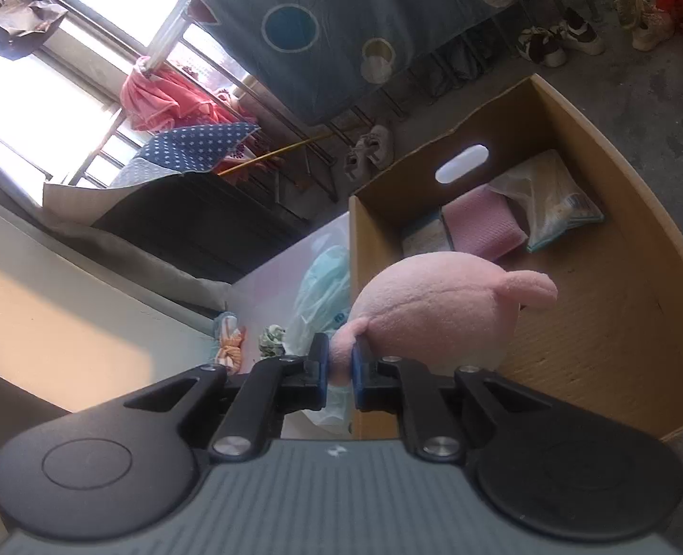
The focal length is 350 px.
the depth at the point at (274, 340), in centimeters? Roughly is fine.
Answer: 62
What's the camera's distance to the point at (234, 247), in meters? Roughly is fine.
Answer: 1.09
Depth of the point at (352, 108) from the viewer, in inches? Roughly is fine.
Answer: 61
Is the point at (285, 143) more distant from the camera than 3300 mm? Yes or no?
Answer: no
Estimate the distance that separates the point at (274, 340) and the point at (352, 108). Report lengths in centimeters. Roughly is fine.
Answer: 130
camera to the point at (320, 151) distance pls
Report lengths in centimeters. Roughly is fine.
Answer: 177
